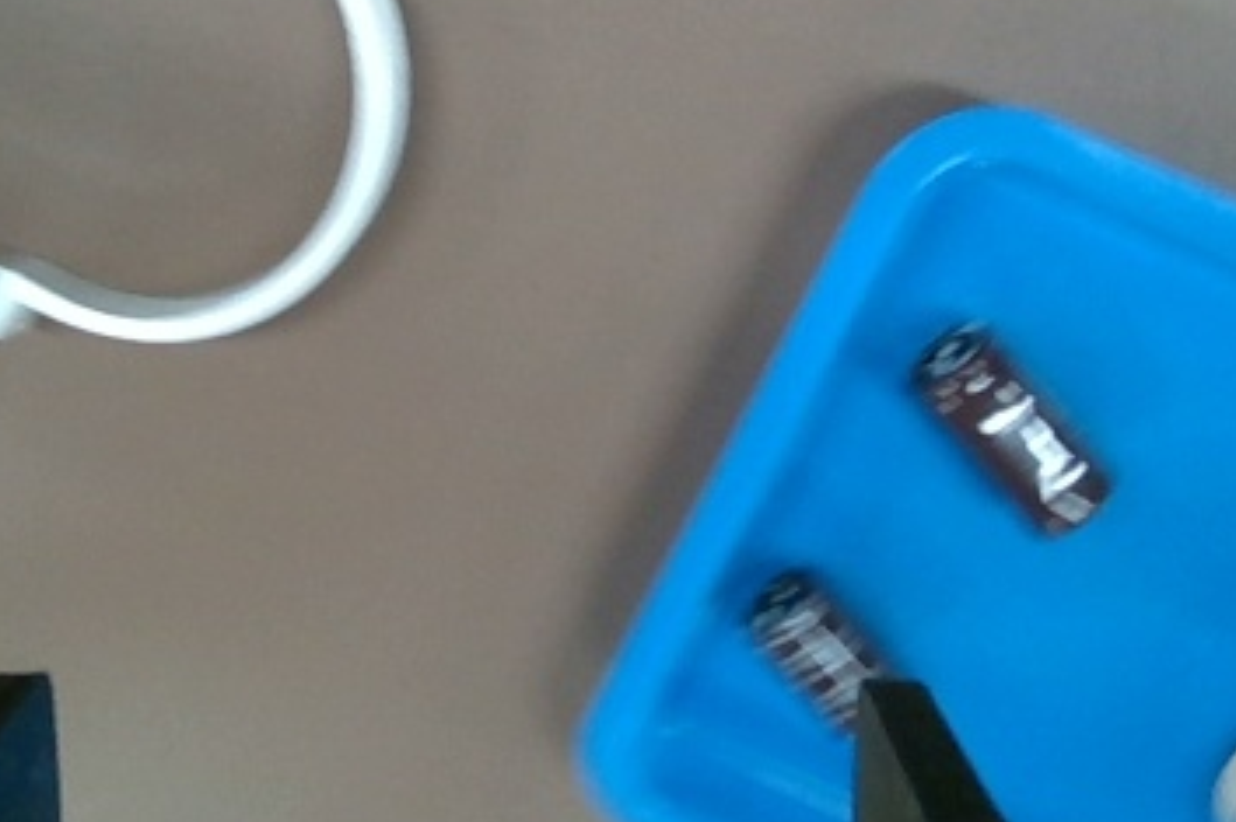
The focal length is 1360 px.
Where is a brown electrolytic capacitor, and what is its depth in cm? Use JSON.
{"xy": [968, 379], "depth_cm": 38.9}
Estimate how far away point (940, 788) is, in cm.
12.3
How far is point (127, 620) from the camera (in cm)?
48.0
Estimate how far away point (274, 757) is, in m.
0.49
